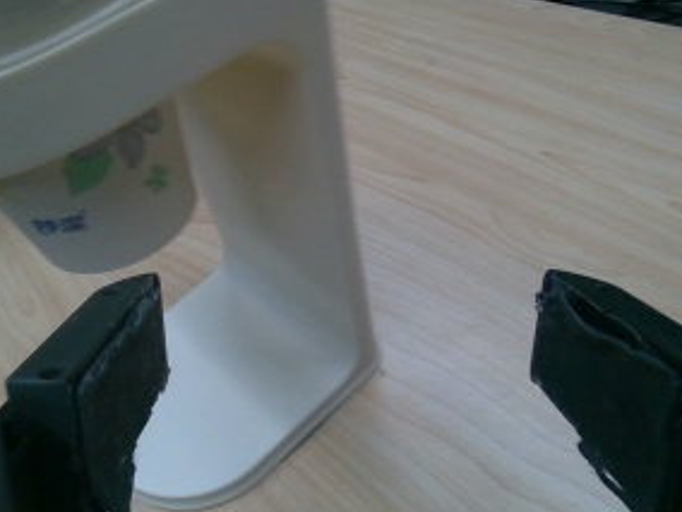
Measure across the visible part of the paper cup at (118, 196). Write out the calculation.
Physical size ≈ 4.6 cm
Opposite edges: (27, 237), (185, 167)
Size in pixels = √((185 − 27)² + (237 − 167)²) = 173 px
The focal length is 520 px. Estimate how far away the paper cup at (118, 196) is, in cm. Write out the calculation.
Depth = focal length × physical size / size in pixels = 520 × 4.6 / 173 = 13.8 cm
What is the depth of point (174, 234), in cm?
15.4
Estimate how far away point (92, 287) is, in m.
0.314
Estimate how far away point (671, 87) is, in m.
0.344
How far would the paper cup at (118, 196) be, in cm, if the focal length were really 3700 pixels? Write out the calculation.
Depth = focal length × physical size / size in pixels = 3700 × 4.6 / 173 = 98.4 cm
